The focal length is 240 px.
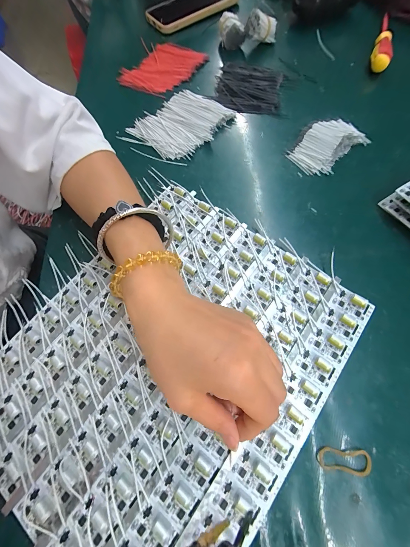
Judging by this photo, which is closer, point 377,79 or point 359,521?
point 359,521

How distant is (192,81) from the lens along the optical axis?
383 mm

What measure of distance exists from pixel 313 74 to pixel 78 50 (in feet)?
3.835

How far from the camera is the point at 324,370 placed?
20.0 centimetres

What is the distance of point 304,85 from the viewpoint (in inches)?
14.46

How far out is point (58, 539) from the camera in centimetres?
16.5

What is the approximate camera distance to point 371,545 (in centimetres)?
16.1

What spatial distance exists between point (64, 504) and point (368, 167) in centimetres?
42.9

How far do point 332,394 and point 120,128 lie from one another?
398 millimetres

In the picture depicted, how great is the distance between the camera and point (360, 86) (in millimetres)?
361

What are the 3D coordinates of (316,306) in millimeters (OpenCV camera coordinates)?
(102, 30, 222)

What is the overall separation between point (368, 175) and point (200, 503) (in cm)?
35.6

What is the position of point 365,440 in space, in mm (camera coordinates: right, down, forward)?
(120, 125, 182)

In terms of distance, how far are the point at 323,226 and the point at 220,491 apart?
0.827 feet

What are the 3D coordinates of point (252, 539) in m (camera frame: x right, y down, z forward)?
(0.032, 0.176, 0.160)

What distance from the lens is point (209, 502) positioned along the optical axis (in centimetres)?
16.9

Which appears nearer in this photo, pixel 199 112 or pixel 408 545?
pixel 408 545

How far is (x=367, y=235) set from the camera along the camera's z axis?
25.2cm

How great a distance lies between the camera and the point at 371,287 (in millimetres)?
229

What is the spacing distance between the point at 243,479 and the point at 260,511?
0.80 inches

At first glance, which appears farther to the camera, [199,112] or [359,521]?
[199,112]
